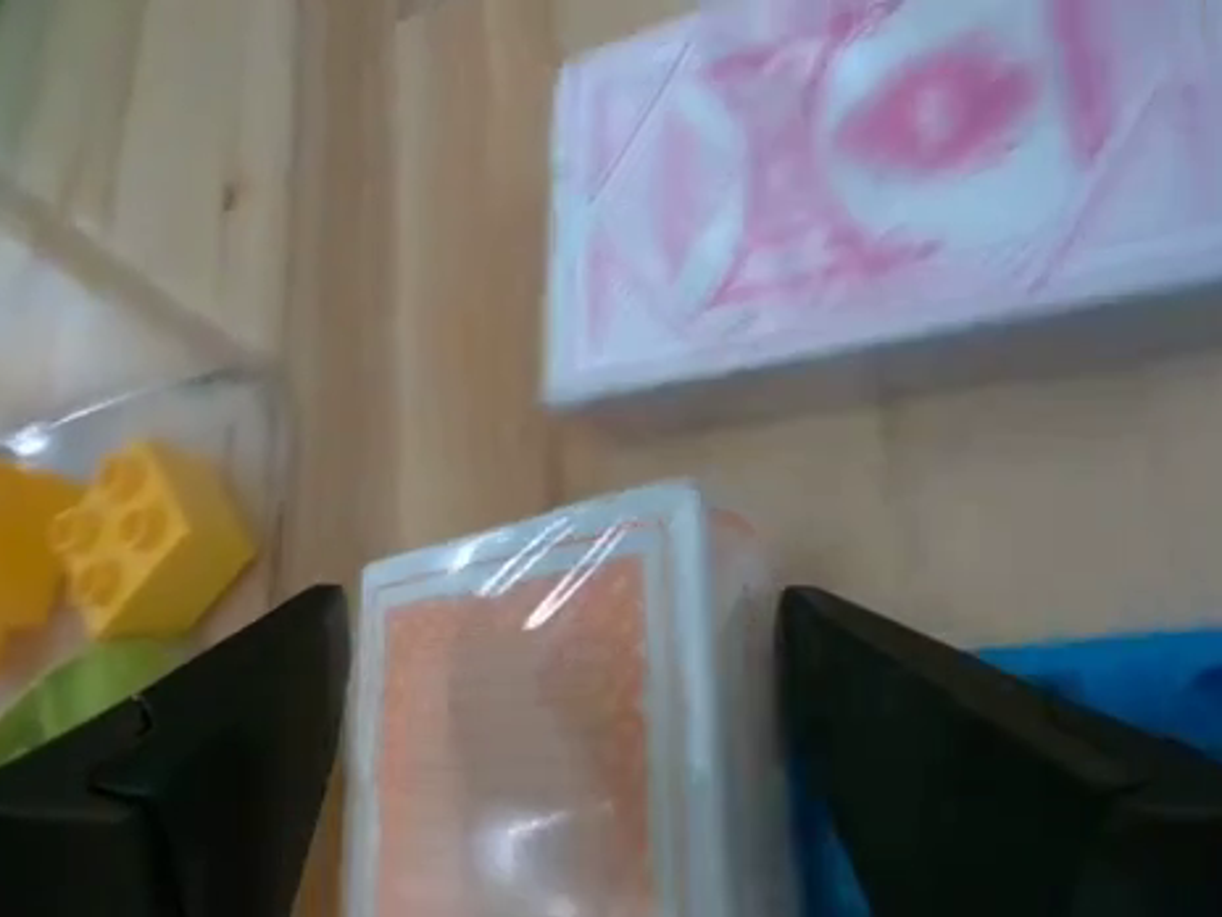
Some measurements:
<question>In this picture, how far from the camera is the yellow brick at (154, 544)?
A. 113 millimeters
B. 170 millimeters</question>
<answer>B.</answer>
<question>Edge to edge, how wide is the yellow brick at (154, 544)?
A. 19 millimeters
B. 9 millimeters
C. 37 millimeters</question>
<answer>C.</answer>
